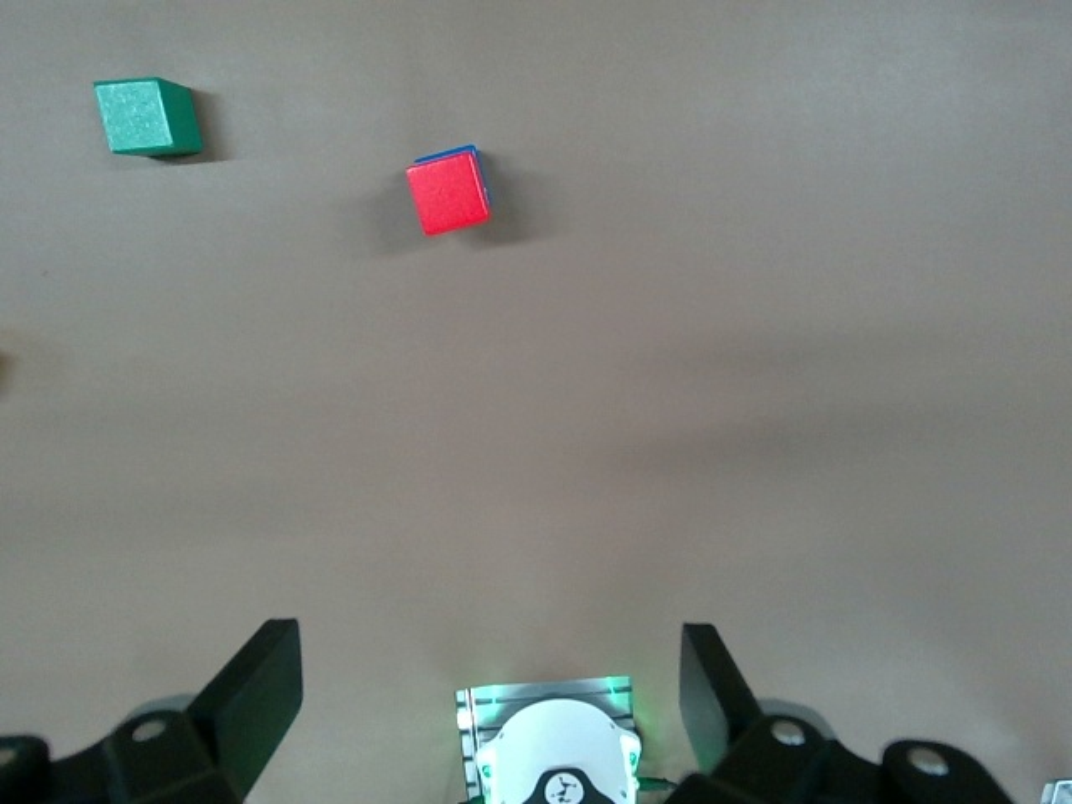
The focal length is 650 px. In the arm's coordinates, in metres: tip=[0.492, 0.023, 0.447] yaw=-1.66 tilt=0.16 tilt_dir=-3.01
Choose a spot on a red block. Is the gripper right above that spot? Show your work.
Red block: pixel (449, 196)
Spot straight below the gripper: (505, 336)
Gap right in the picture ≈ -0.038 m
Gap up in the picture ≈ 0.120 m
Picture right, in the arm's axes = (cos(yaw), sin(yaw)) = (cos(-1.66), sin(-1.66)) = (-0.089, -0.996)
Picture up, in the arm's axes = (-sin(yaw), cos(yaw)) = (0.996, -0.089)
Move = gap right × picture right + gap up × picture up = -0.038 × (-0.089, -0.996) + 0.120 × (0.996, -0.089) = (0.123, 0.027) m
New position = tip + move = (0.492, 0.023) + (0.123, 0.027) = (0.615, 0.050) m
Length of the move = √(0.123² + 0.027²) = 0.126 m
Lined up (within 0.02 m)? 0.126 ≥ 0.02, so no
